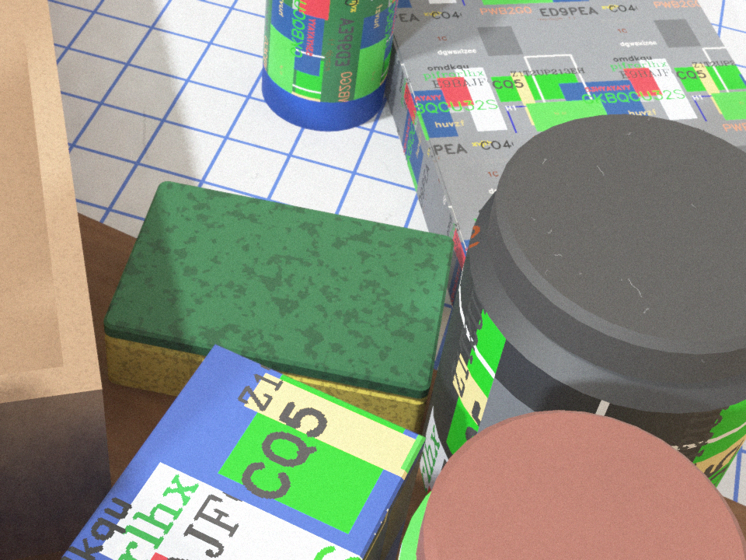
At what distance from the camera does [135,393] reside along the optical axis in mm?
389

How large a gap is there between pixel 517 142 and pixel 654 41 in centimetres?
9.1

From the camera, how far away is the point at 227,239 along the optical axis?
1.295 ft

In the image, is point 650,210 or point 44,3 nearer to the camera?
point 650,210

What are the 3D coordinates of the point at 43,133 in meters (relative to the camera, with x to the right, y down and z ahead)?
(-0.095, -0.042, 0.354)

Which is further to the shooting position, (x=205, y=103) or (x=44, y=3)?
(x=205, y=103)

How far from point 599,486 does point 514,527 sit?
0.83 inches

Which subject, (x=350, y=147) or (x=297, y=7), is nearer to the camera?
(x=297, y=7)

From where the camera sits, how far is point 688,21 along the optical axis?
50.7 cm

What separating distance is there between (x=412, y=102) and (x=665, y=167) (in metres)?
0.163

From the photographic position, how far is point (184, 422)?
0.982 ft

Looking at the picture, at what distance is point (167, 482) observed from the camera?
288 mm

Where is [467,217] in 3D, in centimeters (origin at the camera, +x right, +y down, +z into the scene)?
(3.2, -2.1, 41.8)

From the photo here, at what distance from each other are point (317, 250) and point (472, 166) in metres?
0.073

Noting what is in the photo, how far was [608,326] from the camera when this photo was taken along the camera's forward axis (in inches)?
10.79

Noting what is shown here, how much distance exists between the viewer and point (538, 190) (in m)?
0.299

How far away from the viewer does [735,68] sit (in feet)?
1.606

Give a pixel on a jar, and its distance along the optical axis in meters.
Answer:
[604,291], 0.280 meters
